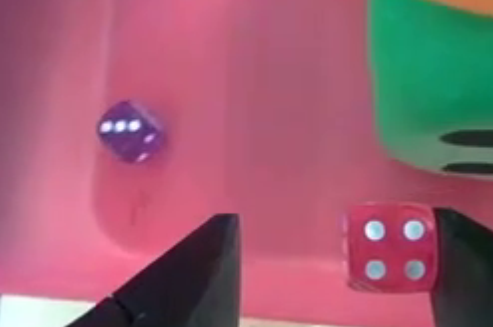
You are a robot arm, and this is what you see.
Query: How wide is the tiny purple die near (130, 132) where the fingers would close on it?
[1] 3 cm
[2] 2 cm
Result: 2
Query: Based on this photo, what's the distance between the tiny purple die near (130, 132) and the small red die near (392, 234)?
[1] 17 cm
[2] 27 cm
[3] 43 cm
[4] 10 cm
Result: 4
